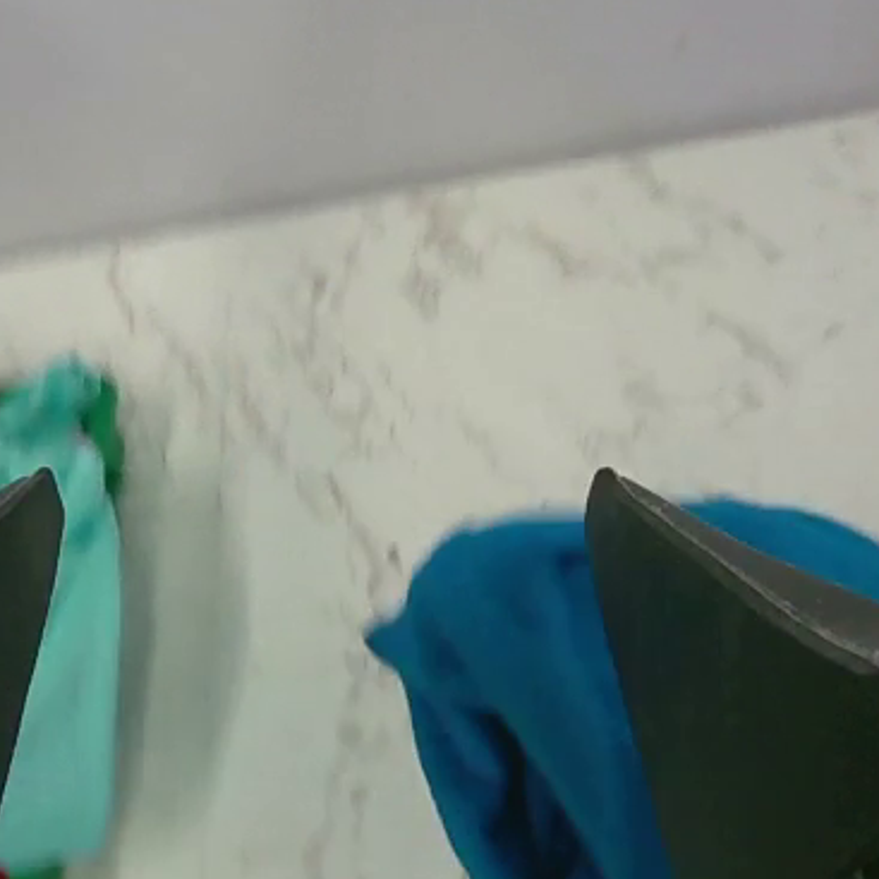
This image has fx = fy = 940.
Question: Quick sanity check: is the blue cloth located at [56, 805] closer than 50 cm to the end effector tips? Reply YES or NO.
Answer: YES.

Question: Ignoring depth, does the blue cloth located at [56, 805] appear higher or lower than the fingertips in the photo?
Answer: Lower.

